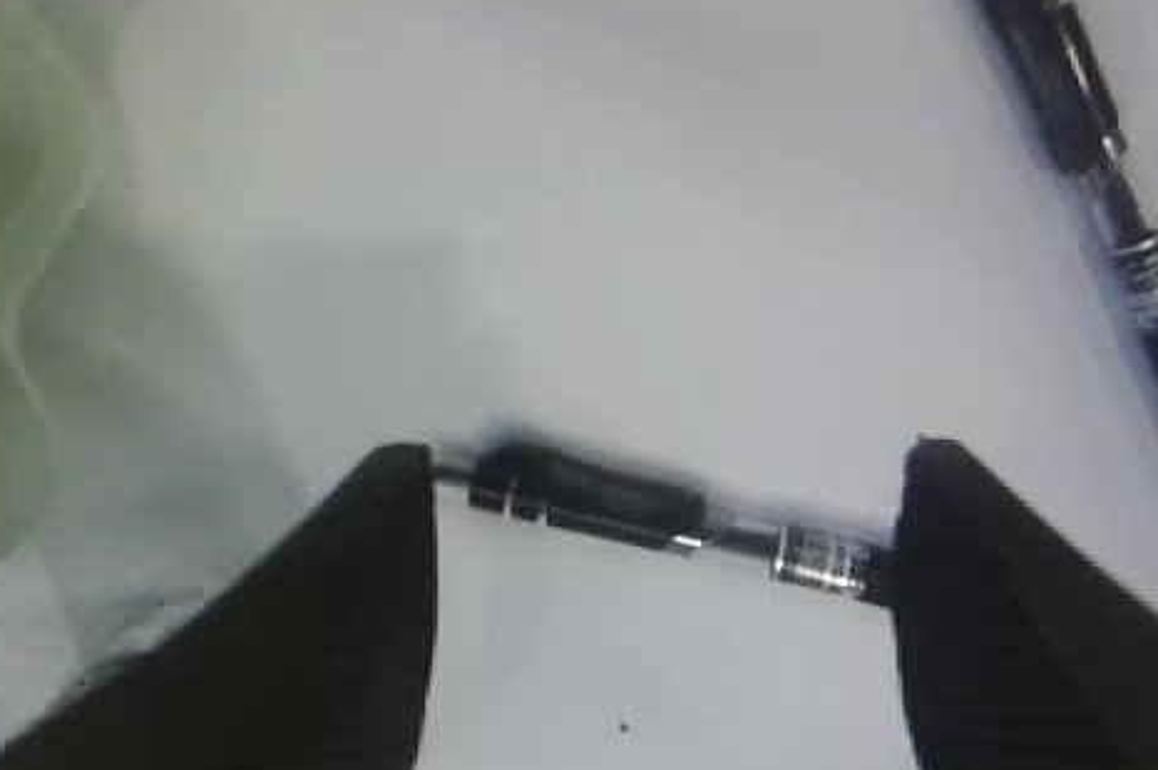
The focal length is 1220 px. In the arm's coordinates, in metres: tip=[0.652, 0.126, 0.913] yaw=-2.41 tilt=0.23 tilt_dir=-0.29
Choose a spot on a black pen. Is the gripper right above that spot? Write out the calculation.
Black pen: at (523, 478)
Going straight down, the gripper lands at: (737, 247)
Gap right in the image ≈ -0.044 m
Gap up in the image ≈ -0.051 m
Image right, in the arm's axes = (cos(yaw), sin(yaw)) = (cos(-2.41), sin(-2.41)) = (-0.744, -0.668)
Image up, in the arm's axes = (-sin(yaw), cos(yaw)) = (0.668, -0.744)
Move = gap right * image right + gap up * image up = -0.044 * (-0.744, -0.668) + (-0.051) * (0.668, -0.744) = (-0.001, 0.067) m
Goal = tip + move = (0.652, 0.126) + (-0.001, 0.067) = (0.651, 0.193) m
Length of the move = sqrt((-0.001)^2 + 0.067^2) = 0.067 m
Lined up (within 0.02 m)? 0.067 >= 0.02, so no
